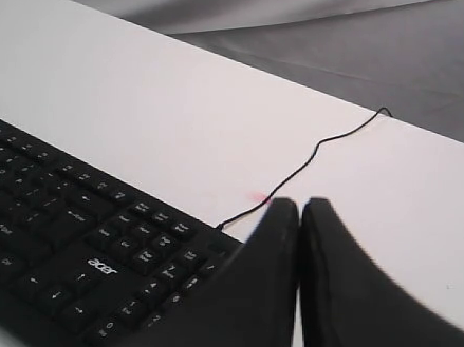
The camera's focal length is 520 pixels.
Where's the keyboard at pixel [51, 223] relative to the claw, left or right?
left

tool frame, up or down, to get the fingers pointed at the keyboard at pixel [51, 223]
down

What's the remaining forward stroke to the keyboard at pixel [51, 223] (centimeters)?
22.6 centimeters

